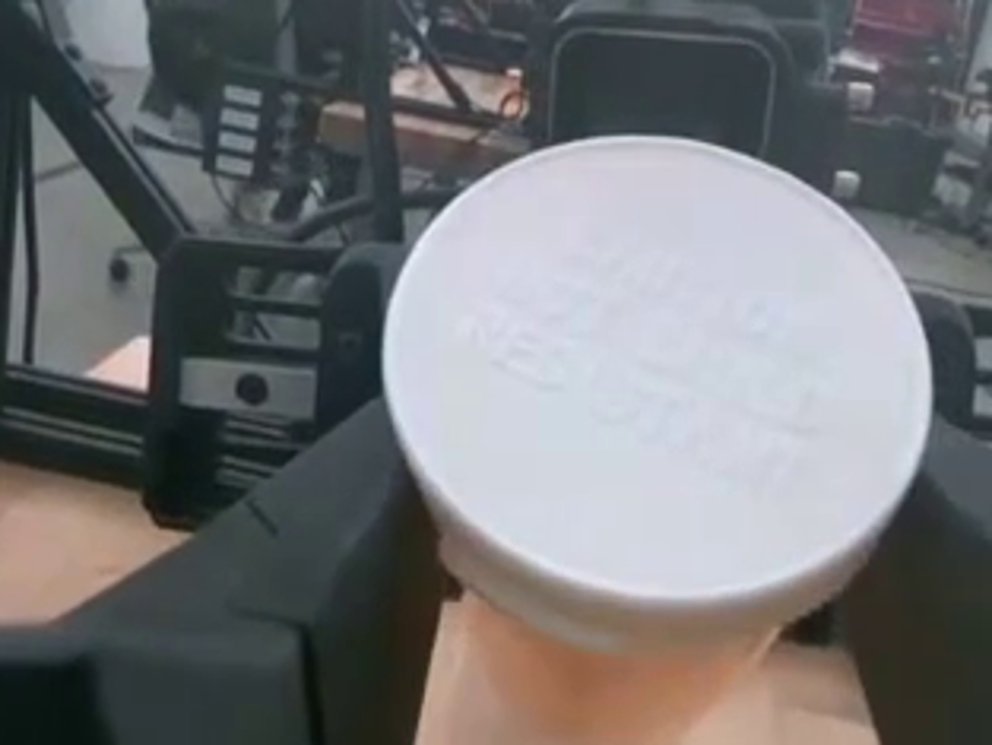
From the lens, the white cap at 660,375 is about 0.083 m away.
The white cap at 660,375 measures 0.043 m across.
